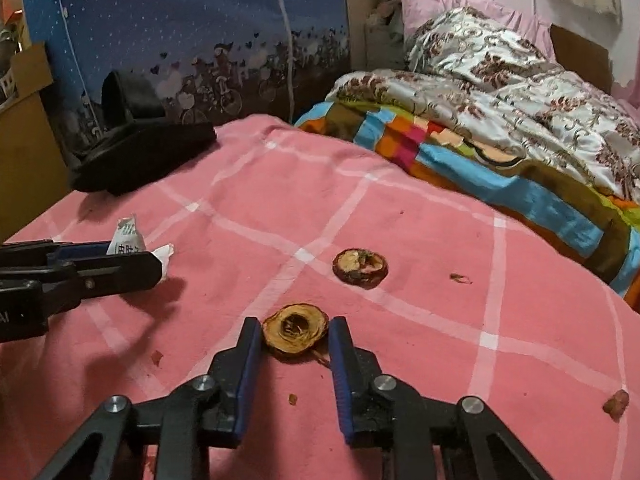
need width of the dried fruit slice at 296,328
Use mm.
The dried fruit slice at 296,328: about 28 mm.

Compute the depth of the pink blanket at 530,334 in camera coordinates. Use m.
About 0.105 m.

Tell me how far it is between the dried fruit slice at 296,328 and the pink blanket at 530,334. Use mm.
Close to 117 mm.

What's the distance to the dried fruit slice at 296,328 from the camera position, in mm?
The camera is 124 mm from the dried fruit slice at 296,328.

